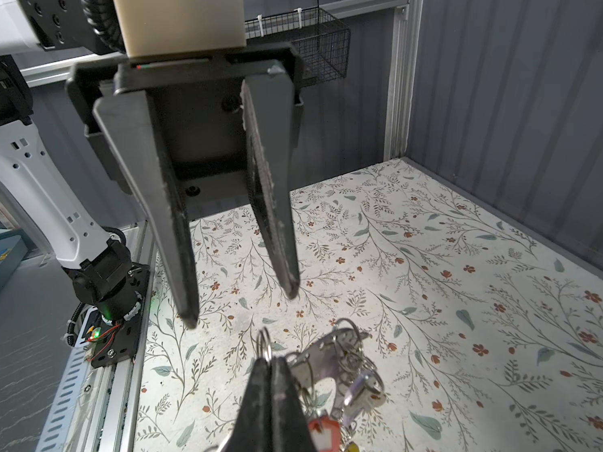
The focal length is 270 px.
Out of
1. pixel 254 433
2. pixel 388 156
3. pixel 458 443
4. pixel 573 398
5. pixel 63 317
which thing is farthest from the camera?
pixel 388 156

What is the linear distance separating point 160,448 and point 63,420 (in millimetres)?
160

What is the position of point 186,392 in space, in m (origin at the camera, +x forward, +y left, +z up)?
(0.378, 0.166, -0.221)

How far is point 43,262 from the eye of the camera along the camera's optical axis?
2.061 ft

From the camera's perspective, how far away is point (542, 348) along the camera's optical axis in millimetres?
396

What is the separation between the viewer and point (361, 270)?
0.521m

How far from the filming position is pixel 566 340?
1.317 ft

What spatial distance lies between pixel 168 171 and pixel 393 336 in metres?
0.412

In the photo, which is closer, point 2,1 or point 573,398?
point 2,1

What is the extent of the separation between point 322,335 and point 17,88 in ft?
1.677

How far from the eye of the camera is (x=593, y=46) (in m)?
0.429

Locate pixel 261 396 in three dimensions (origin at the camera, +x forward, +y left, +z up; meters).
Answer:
(0.074, 0.011, -0.043)

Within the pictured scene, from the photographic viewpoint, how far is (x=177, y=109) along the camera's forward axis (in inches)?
4.27

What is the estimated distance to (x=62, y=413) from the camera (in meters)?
0.363

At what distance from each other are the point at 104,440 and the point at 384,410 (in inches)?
14.25

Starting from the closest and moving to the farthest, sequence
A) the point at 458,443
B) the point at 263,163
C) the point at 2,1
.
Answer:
the point at 263,163, the point at 2,1, the point at 458,443

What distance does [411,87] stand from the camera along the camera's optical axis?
30.39 inches

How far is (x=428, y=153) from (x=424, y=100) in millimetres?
133

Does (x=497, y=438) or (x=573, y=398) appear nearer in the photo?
(x=497, y=438)

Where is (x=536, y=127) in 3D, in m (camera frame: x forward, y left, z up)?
(0.527, -0.412, 0.166)

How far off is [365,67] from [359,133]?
0.555 ft

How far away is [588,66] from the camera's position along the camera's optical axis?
44.1 centimetres

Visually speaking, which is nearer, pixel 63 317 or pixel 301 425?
pixel 301 425
